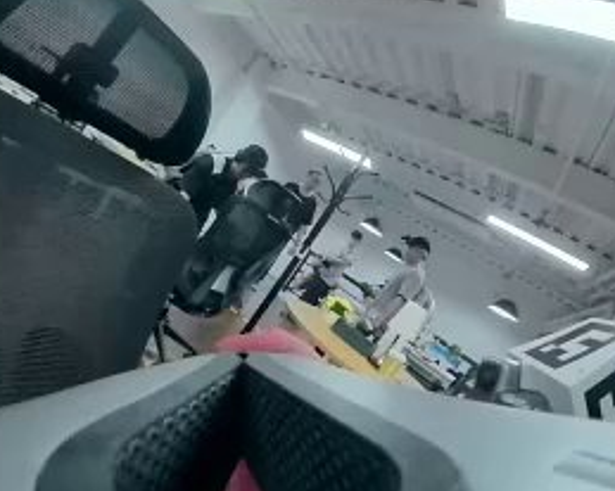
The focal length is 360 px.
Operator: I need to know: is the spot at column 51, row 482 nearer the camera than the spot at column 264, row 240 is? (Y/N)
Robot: Y
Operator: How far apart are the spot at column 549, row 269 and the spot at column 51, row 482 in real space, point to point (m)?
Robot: roughly 5.76 meters
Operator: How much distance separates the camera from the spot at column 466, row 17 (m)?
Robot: roughly 2.09 meters
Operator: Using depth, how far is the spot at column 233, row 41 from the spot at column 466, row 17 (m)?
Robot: roughly 3.15 meters
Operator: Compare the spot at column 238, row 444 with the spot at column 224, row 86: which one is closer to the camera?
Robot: the spot at column 238, row 444
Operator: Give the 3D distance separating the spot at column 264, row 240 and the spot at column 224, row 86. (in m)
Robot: roughly 3.31 meters
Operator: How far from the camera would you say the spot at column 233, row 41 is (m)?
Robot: roughly 4.17 meters
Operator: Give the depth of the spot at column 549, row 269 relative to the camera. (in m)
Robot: roughly 4.70 meters
